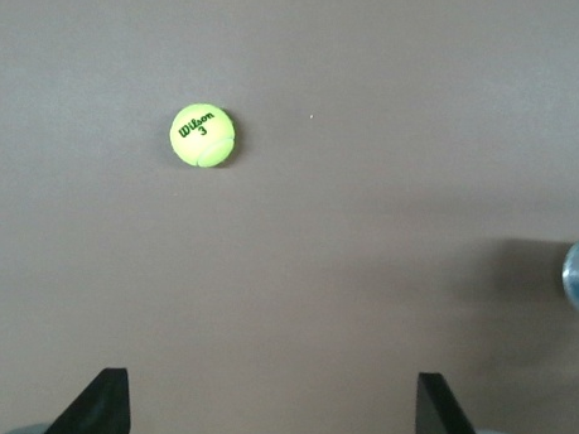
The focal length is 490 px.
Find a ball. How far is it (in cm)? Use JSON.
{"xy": [203, 134], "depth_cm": 50.7}
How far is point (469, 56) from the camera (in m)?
0.559
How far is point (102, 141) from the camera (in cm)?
56.9
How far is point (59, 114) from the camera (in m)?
0.564
